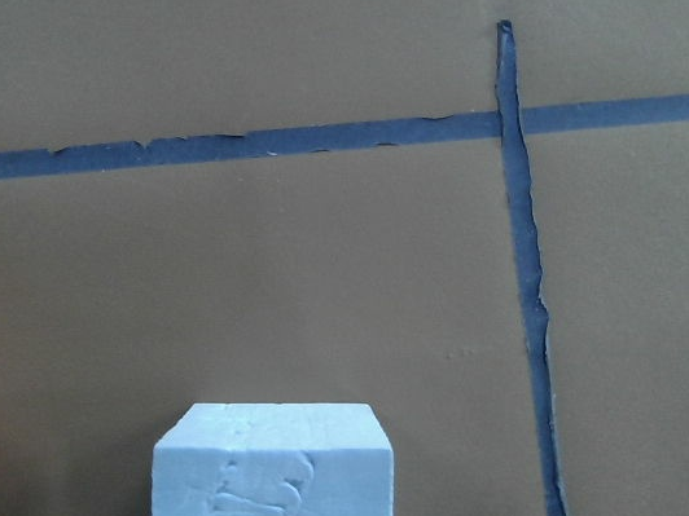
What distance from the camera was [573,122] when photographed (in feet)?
0.736

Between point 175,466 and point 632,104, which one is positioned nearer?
point 175,466

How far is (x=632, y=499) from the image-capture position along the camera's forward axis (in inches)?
8.60

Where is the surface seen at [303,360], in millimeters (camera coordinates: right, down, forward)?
(-14, 36, 212)

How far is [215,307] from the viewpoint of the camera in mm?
211

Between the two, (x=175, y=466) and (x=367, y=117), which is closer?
(x=175, y=466)

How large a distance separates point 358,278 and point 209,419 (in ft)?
0.230

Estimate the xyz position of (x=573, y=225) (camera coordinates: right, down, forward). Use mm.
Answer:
(83, -12, 222)

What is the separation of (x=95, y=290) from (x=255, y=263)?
0.057m

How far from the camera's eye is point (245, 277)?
21.2 cm

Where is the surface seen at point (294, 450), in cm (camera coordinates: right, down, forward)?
(-1.3, 4.8, 15.1)

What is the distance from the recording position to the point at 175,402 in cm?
20.8

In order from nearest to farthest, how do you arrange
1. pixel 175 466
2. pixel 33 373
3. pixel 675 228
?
pixel 175 466 → pixel 33 373 → pixel 675 228

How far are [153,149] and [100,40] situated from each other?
4.4cm

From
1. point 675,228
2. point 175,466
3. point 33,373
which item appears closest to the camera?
point 175,466

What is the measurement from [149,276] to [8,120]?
75 millimetres

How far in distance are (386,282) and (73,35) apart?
0.472ft

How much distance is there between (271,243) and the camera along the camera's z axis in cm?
21.3

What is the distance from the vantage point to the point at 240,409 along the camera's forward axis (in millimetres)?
200

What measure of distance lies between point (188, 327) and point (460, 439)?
0.103 meters

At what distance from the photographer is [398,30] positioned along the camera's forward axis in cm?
22.1

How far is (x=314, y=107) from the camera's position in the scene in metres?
0.217
